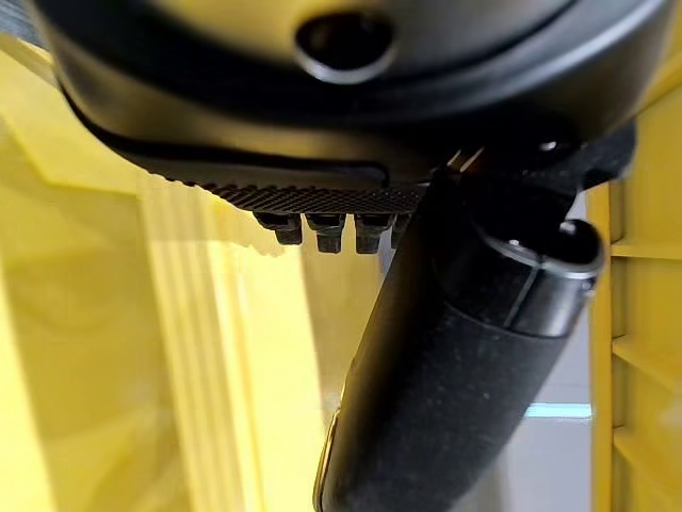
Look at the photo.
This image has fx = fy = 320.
So which is further, point 606,94 or point 416,458?
That's point 416,458.
So which is further, point 124,68 or point 453,366?
That's point 453,366.
Camera-to-point 520,323 range?
About 6.3 cm.
Estimate how far from the lens point 566,218 is.
Somewhere near 6.4 cm.
how far away is point 491,335 from the camera in this shot
The depth is 6.5 cm.
Distance between point 606,94 and point 416,458 please
My estimate is 8.5 cm.
